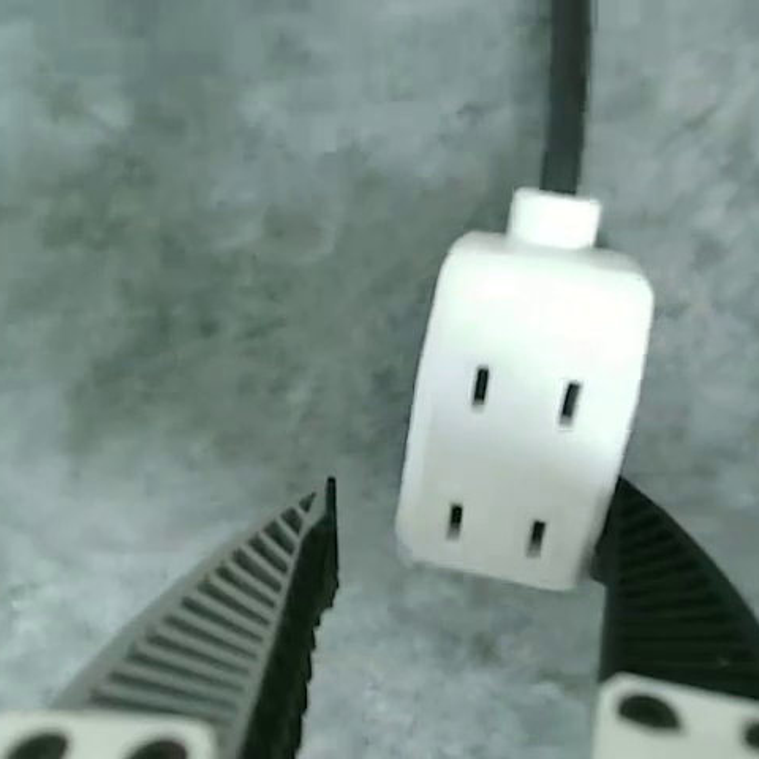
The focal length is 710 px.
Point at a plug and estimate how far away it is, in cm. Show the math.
Location: (530, 370)
Endpoints: (487, 575), (568, 196)
Size in the image = sqrt((568 - 487)**2 + (575 - 196)**2) = 388 px
Physical size ~ 5.5 cm
Distance from the camera = focal length * physical size / size in the image = 710 * 5.5 / 388 = 10.1 cm
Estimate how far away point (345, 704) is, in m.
0.143
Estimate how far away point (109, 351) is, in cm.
12.2
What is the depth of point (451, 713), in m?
0.141
